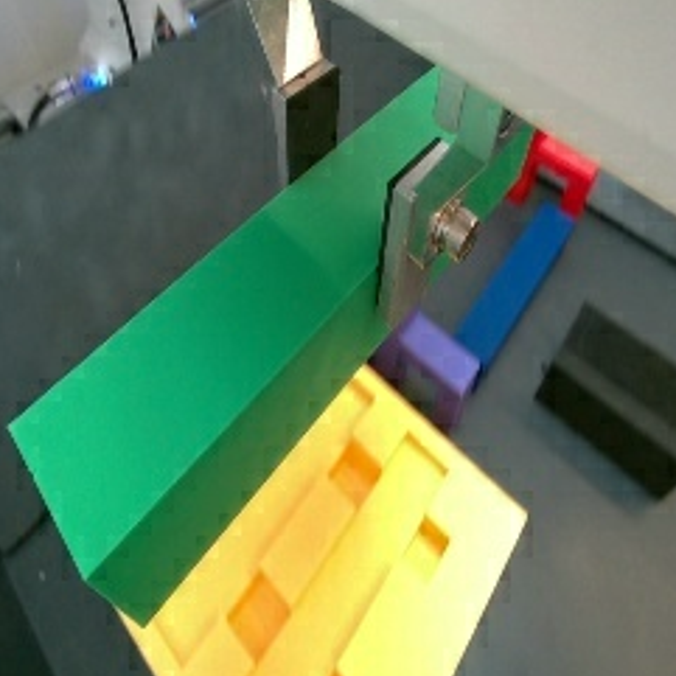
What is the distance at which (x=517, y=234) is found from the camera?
53.7 cm

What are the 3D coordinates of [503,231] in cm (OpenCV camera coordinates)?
(20.1, -9.7, 53.9)

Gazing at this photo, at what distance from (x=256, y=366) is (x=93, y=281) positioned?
337mm

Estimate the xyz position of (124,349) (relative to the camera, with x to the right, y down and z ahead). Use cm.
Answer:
(-5.8, 0.2, 11.7)

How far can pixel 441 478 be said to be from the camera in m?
0.349

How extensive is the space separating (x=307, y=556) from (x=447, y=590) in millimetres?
98

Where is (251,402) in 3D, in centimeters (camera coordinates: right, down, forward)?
(-2.3, 1.3, 11.4)

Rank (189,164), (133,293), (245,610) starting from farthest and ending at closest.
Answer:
(189,164) > (133,293) > (245,610)

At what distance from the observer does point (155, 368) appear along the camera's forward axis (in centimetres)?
11.5

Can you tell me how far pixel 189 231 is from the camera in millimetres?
437

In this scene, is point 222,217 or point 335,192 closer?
point 335,192

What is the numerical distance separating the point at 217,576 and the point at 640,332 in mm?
457

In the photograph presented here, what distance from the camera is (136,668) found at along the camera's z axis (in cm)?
32.0

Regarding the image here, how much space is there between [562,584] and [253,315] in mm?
343

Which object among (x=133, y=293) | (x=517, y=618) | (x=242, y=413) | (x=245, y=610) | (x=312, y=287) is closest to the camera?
(x=242, y=413)

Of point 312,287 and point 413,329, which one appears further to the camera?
point 413,329

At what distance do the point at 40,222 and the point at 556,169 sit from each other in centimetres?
52.7

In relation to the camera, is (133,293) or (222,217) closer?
(133,293)

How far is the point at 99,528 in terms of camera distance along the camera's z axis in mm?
96

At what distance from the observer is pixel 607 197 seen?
545mm

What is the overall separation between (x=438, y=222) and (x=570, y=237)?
19.41 inches

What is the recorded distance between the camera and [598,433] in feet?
1.309

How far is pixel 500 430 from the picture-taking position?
417 mm
